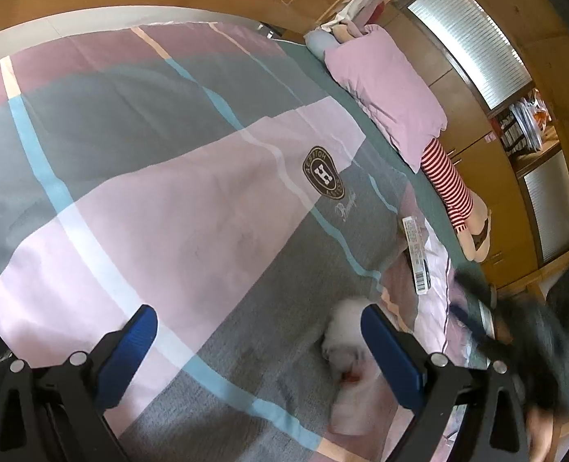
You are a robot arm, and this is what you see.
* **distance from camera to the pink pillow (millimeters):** 676
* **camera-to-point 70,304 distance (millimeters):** 101
